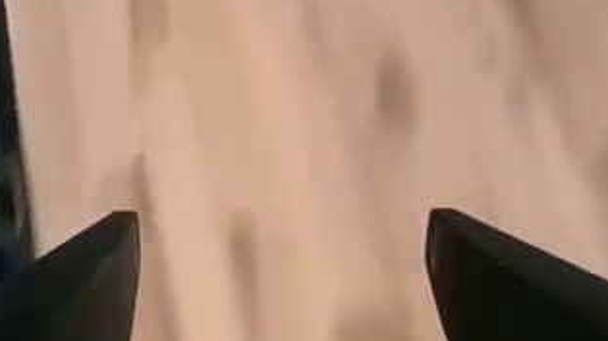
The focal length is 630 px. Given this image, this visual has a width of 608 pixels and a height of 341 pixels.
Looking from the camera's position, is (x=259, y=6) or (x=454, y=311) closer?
(x=454, y=311)

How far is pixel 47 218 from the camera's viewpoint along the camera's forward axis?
39.1 centimetres

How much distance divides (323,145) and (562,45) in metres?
0.12

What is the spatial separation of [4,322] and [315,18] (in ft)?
0.99

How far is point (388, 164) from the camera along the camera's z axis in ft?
1.05

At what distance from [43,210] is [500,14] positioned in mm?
295

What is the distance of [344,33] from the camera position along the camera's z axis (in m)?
0.34

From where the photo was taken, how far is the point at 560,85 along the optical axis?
0.983ft

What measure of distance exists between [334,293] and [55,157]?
20.5 cm

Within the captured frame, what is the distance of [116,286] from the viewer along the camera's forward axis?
0.09 metres

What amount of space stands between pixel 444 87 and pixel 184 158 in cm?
15.0

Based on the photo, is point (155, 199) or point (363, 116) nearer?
point (363, 116)

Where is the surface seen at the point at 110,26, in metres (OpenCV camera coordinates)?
(-0.127, -0.095, 0.395)

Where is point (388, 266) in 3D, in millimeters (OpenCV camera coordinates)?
(40, 46, 314)

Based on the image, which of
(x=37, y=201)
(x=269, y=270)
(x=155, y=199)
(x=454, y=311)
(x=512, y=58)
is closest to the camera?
(x=454, y=311)

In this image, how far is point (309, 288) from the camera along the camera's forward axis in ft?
1.07

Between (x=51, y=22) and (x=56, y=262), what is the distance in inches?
15.02

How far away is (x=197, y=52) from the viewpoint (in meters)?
0.37

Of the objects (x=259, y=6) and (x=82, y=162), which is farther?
(x=82, y=162)

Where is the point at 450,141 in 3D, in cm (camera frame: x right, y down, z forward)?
(7.0, -1.5, 31.3)

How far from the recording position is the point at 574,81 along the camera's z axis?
298 mm

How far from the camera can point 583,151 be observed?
0.960 feet

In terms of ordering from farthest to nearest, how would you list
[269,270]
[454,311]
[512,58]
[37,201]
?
[37,201]
[269,270]
[512,58]
[454,311]
